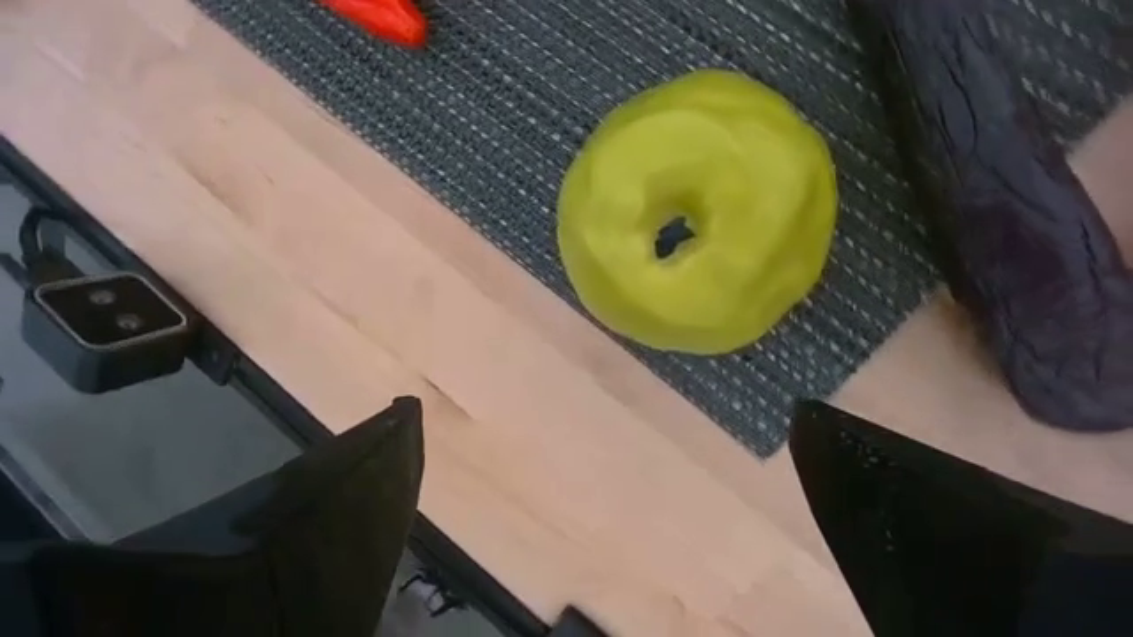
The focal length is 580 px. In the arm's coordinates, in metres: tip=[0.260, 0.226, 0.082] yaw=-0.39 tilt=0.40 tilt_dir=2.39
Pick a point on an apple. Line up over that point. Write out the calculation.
Apple: at (698, 195)
Spot straight below the gripper: (660, 361)
Offset right in the picture ~ 0.009 m
Offset up in the picture ~ 0.041 m
Picture right, in the arm's axes = (cos(yaw), sin(yaw)) = (cos(-0.39), sin(-0.39)) = (0.925, -0.380)
Picture up, in the arm's axes = (-sin(yaw), cos(yaw)) = (0.380, 0.925)
Move = offset right * picture right + offset up * picture up = 0.009 * (0.925, -0.380) + 0.041 * (0.380, 0.925) = (0.024, 0.035) m
Target = tip + move = (0.260, 0.226) + (0.024, 0.035) = (0.284, 0.261) m
Distance to move = sqrt(0.024**2 + 0.035**2) = 0.042 m
Already lined up (within 0.02 m)? 0.042 >= 0.02, so no
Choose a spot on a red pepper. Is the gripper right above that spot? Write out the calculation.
Red pepper: at (408, 29)
Spot straight below the gripper: (660, 361)
Offset right in the picture ~ -0.097 m
Offset up in the picture ~ 0.096 m
Picture right, in the arm's axes = (cos(yaw), sin(yaw)) = (cos(-0.39), sin(-0.39)) = (0.925, -0.380)
Picture up, in the arm's axes = (-sin(yaw), cos(yaw)) = (0.380, 0.925)
Move = offset right * picture right + offset up * picture up = -0.097 * (0.925, -0.380) + 0.096 * (0.380, 0.925) = (-0.053, 0.126) m
Target = tip + move = (0.260, 0.226) + (-0.053, 0.126) = (0.207, 0.352) m
Distance to move = sqrt((-0.053)**2 + 0.126**2) = 0.137 m
Lined up (within 0.02 m)? 0.137 >= 0.02, so no
